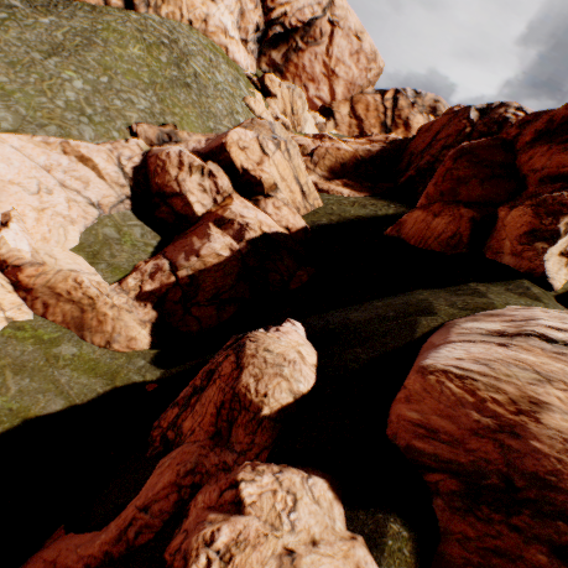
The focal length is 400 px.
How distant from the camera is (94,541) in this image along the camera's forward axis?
8101 mm

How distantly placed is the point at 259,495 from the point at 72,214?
71.5 feet

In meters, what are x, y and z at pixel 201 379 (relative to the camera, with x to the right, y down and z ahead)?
(-2.31, 2.64, 10.78)

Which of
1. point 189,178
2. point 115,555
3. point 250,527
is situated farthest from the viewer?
point 189,178

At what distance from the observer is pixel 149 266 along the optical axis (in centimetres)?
2131

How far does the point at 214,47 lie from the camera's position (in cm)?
5014

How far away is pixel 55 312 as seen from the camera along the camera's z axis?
56.6 ft

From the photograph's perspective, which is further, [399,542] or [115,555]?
[115,555]

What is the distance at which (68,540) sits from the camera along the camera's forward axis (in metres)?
9.17

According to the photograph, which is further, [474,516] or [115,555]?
[115,555]

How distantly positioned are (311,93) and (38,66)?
4703cm

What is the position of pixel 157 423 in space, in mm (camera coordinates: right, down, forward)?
(-3813, 4201, 11631)

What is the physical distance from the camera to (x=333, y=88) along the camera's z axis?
6801 centimetres

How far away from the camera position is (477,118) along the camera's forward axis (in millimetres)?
40642

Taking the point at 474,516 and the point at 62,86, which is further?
the point at 62,86

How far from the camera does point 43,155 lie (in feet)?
75.7

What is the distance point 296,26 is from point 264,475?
68566mm

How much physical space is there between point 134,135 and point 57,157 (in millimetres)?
7959

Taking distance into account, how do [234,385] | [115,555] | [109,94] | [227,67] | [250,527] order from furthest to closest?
[227,67] → [109,94] → [234,385] → [115,555] → [250,527]

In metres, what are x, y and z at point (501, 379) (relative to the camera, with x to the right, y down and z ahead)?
(3.69, 1.63, 6.90)

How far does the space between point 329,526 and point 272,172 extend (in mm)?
26130

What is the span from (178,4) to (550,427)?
56.2 metres

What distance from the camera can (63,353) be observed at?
16.1 metres
